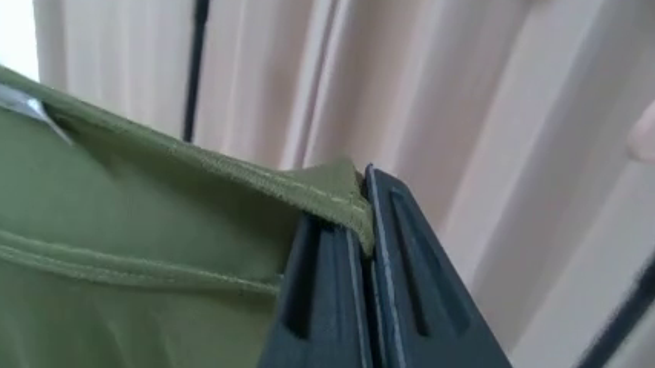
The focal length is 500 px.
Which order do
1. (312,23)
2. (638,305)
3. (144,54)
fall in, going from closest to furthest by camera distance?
1. (638,305)
2. (312,23)
3. (144,54)

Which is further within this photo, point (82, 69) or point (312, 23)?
point (82, 69)

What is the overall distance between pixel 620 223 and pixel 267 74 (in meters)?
0.640

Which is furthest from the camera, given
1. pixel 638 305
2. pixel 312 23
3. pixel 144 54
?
pixel 144 54

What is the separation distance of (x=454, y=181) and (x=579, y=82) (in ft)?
0.736

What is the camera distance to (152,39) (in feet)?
3.801

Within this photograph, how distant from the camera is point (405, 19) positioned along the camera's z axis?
76.3 centimetres

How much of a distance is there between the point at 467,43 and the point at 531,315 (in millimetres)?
431

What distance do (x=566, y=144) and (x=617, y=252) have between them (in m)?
0.160

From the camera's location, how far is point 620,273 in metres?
0.675

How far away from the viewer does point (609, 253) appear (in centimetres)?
67.7

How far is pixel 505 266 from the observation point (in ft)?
2.596

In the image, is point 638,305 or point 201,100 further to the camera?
point 201,100

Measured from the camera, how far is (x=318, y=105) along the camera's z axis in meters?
0.928

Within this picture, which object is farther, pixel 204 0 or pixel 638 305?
pixel 204 0

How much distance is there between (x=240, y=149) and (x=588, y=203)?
0.691 meters

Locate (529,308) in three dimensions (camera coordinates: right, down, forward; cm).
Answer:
(32.1, 19.8, 78.3)

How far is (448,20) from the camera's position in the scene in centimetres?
72.8

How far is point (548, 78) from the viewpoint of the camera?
671mm

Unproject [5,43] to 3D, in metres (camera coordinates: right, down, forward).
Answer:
(-1.073, -0.467, 1.649)

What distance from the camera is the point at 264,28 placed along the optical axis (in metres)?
0.928

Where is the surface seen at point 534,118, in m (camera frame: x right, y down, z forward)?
(0.287, -0.090, 0.697)

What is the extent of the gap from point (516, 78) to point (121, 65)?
98.6 centimetres
